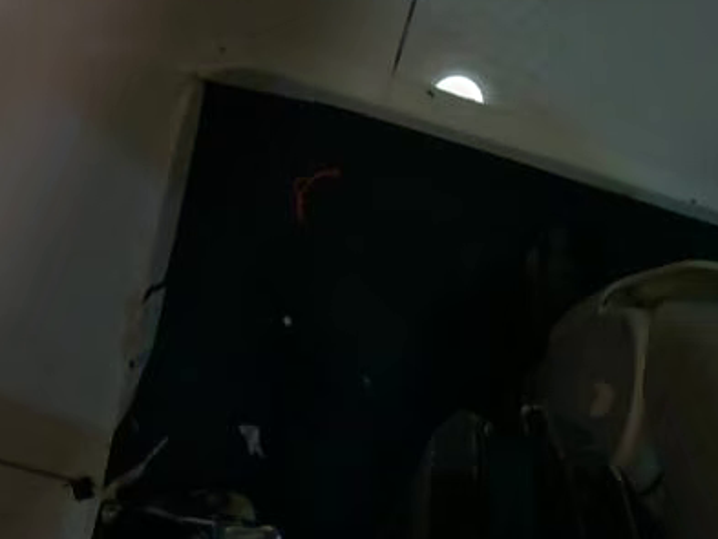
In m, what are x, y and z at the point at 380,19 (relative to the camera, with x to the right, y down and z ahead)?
(0.019, -0.204, 0.623)

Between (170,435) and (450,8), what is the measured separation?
43.1 cm

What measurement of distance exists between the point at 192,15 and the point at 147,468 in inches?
14.94

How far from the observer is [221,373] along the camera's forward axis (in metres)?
0.648

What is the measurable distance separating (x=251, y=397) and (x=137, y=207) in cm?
18.4

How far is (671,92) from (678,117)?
0.88 inches

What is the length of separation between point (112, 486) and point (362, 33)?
43.9 centimetres

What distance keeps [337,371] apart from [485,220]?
182 millimetres

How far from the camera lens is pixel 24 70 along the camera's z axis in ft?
2.104

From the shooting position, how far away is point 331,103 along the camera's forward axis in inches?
24.74

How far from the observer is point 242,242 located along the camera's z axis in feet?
2.103

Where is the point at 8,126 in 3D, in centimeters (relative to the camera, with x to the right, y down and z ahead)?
(-28.5, -11.5, 65.0)

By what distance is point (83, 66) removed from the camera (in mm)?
635

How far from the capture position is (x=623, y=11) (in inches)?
24.16

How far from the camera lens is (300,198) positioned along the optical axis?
63.2cm

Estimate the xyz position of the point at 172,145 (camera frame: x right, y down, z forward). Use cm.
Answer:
(-15.0, -10.1, 63.6)

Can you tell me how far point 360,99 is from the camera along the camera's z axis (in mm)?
627

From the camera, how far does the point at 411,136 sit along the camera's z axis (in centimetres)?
62.8
